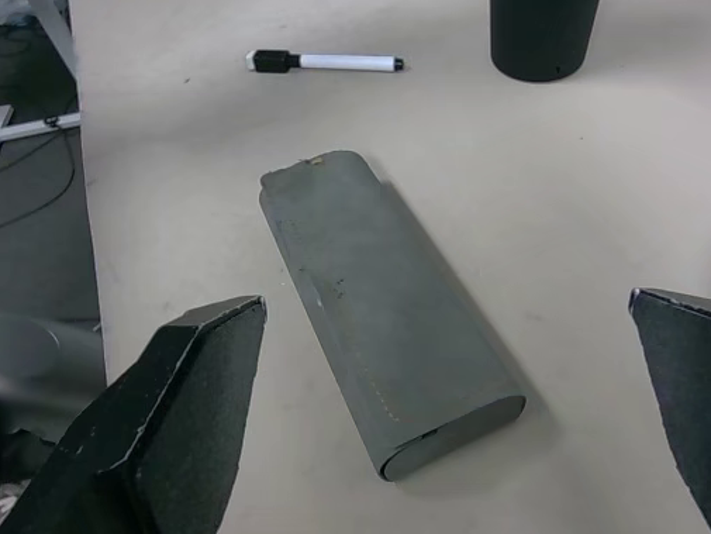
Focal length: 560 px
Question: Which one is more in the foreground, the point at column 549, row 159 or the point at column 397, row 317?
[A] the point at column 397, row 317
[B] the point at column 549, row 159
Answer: A

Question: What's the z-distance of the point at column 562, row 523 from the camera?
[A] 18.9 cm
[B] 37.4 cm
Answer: A

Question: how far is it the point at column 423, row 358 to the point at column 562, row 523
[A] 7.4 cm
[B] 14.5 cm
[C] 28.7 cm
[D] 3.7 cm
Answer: A

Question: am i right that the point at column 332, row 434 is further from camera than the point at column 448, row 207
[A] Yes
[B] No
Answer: B

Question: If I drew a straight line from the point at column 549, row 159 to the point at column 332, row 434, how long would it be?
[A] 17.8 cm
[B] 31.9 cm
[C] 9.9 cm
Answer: A

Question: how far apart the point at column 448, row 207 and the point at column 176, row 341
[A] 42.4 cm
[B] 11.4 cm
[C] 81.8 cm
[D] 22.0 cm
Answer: D

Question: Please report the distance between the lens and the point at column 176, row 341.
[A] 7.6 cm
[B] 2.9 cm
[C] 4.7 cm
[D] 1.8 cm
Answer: A

